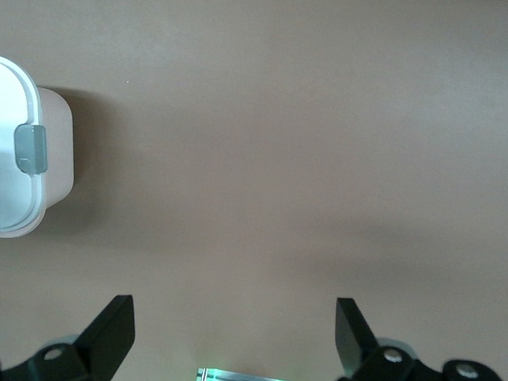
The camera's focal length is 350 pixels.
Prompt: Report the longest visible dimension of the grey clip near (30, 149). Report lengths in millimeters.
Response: The actual length of the grey clip near (30, 149) is close to 67 mm.

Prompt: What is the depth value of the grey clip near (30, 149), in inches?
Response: The grey clip near (30, 149) appears at a camera distance of 17.6 in.

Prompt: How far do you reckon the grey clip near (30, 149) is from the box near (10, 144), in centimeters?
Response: Between the grey clip near (30, 149) and the box near (10, 144), the distance is 2.6 cm.

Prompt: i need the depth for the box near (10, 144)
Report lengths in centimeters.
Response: The camera sees the box near (10, 144) at a depth of 44.6 cm.

